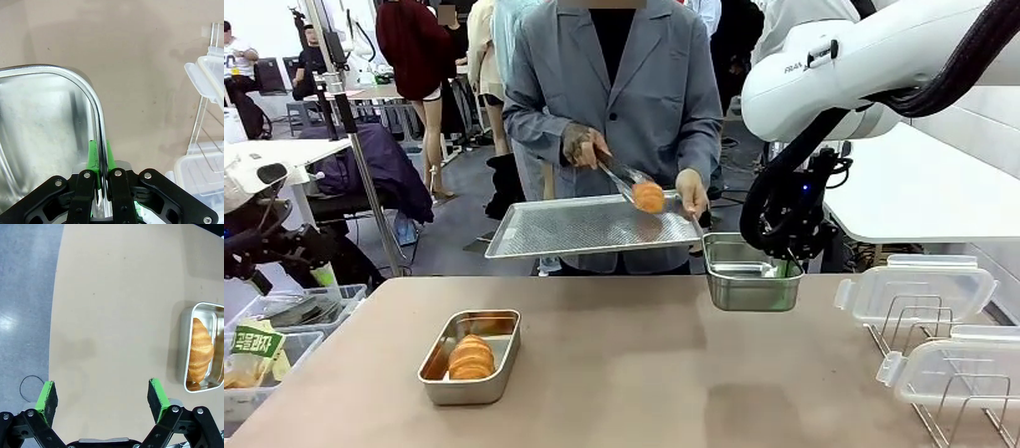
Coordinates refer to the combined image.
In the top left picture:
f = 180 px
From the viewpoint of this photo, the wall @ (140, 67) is 27 cm away.
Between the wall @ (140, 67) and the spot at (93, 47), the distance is 8 cm.
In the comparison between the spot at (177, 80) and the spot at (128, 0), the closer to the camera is the spot at (128, 0).
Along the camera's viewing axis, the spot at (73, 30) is 24 cm out.
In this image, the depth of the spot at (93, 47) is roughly 25 cm.
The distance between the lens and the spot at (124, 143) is 33 cm.
